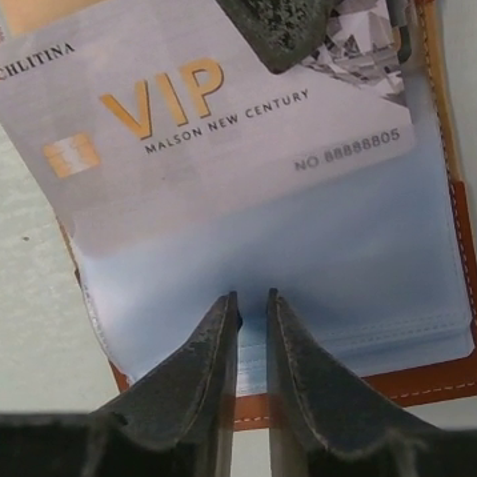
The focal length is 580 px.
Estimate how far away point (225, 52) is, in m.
0.13
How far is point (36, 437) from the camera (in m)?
0.03
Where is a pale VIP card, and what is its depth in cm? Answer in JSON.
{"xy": [163, 133], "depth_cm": 13.6}
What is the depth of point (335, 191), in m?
0.14
